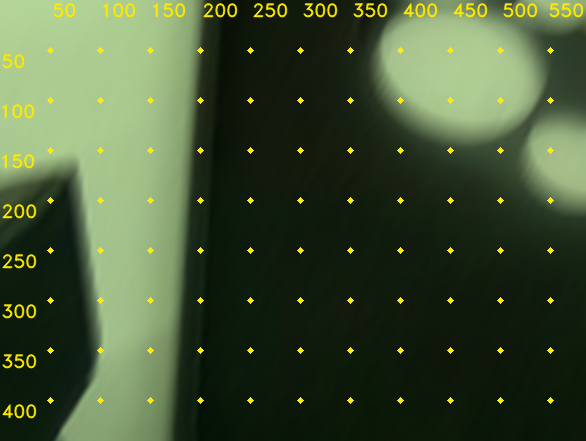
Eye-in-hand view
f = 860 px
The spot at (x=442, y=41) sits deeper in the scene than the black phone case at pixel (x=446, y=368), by 1.1 inches.
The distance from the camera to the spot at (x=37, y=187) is 3.5 inches.
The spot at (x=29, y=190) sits 3.5 inches from the camera.
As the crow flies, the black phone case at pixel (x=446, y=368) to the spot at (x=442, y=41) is 2.3 inches.
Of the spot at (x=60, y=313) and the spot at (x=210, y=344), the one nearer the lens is the spot at (x=60, y=313).
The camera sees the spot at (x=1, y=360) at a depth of 3.1 inches.
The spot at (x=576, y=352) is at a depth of 4.7 inches.
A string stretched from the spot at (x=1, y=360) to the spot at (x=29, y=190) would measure 0.7 inches.
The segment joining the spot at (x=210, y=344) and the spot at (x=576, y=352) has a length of 2.0 inches.
